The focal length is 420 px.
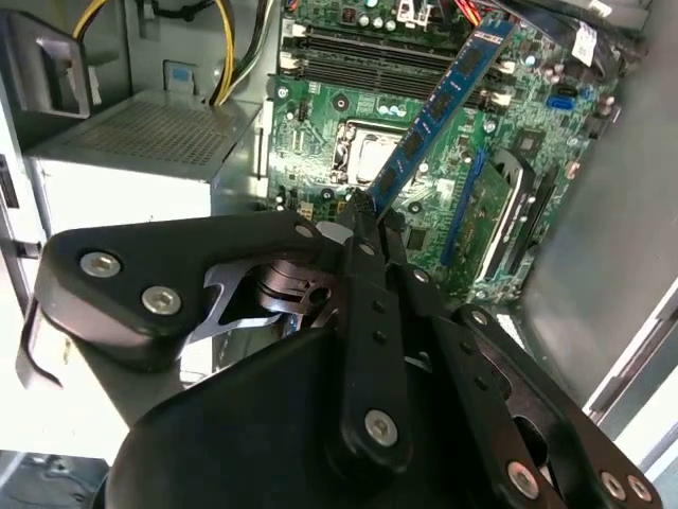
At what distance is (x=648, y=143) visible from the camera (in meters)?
0.267

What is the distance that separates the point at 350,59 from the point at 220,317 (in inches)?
9.60

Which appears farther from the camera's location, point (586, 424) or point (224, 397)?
point (586, 424)

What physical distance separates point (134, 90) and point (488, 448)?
342 mm

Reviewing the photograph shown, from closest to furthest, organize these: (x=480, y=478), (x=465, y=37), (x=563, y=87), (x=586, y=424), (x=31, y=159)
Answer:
(x=480, y=478)
(x=586, y=424)
(x=31, y=159)
(x=465, y=37)
(x=563, y=87)

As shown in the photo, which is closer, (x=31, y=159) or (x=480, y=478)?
(x=480, y=478)

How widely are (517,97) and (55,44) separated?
28.0 centimetres

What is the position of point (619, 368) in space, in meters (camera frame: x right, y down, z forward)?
(0.162, 0.067, 0.239)

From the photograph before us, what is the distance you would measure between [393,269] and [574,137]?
0.875 ft

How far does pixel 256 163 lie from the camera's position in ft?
1.105

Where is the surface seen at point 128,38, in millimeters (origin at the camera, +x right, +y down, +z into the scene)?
(-149, -152, 296)

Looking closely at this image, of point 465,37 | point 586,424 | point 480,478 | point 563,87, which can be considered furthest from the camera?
point 563,87

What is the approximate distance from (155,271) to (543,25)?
0.230m

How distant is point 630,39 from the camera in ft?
0.773

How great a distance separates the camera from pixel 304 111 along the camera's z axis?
0.308 metres

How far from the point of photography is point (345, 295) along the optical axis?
94 mm

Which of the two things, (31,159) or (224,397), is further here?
(31,159)

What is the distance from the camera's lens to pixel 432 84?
29.7 centimetres

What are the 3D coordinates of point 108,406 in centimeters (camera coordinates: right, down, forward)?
(-3.5, 2.4, 6.5)

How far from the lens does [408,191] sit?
34.5 cm

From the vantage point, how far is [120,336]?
6.7cm

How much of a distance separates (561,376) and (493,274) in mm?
105

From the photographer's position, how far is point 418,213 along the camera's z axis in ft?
1.170
